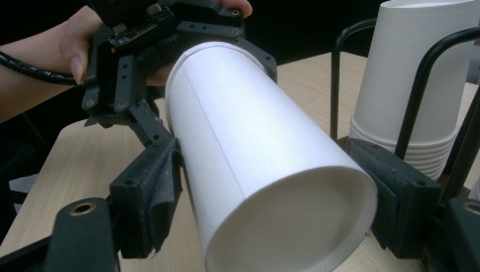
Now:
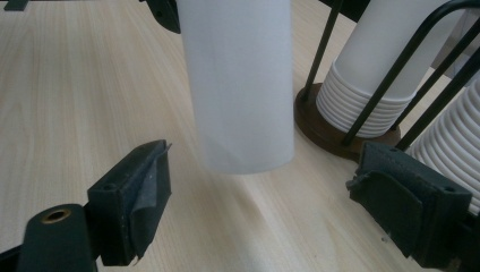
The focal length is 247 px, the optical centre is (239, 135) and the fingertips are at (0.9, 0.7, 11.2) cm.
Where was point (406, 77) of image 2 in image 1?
[432, 118]
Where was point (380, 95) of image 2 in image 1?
[406, 141]
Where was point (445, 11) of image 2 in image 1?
[441, 48]
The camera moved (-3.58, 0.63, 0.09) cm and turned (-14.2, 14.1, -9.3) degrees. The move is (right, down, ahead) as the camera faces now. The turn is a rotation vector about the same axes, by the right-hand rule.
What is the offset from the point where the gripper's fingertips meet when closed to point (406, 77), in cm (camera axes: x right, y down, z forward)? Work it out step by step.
Same point in image 1: (432, 118)
Lens distortion: small
Corrected for the turn = (432, 118) rotated by (14.2, -14.1, 9.3) degrees = (357, 85)
Parallax in x = 357 - 406 = -49 px
Pixels from centre = 357 - 239 = 118 px
Depth = (focal length * move right - pixels from centre * move ahead) / parallax = (247 * (-3.58) - 118 * 0.09) / (-49) = (-884.26 - 10.62) / (-49) = -894.88 / (-49) = 18.3 cm
Right of the camera ~ 12.5 cm
Down from the camera ~ -4.4 cm
From the fingertips = (right, down, depth) - fingertips = (12.5, -4.4, 18.3) - (0.9, 0.7, 11.2) = (11.6, -5.1, 7.1) cm
Would the fingertips close on that exact spot? no
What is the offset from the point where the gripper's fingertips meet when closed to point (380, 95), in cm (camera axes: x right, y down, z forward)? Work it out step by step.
Same point in image 1: (406, 141)
Lens distortion: small
Corrected for the turn = (406, 141) rotated by (14.2, -14.1, 9.3) degrees = (332, 102)
Parallax in x = 332 - 380 = -48 px
Pixels from centre = 332 - 239 = 93 px
Depth = (focal length * move right - pixels from centre * move ahead) / parallax = (247 * (-3.58) - 93 * 0.09) / (-48) = (-884.26 - 8.37) / (-48) = -892.63 / (-48) = 18.6 cm
Right of the camera = (x - centre x) * depth / focal length = (380 - 239) * 18.6 / 247 = 10.6 cm
Down from the camera = (y - centre y) * depth / focal length = (95 - 135) * 18.6 / 247 = -3.0 cm
From the fingertips = (right, down, depth) - fingertips = (10.6, -3.0, 18.6) - (0.9, 0.7, 11.2) = (9.7, -3.7, 7.4) cm
Would the fingertips close on that exact spot? no
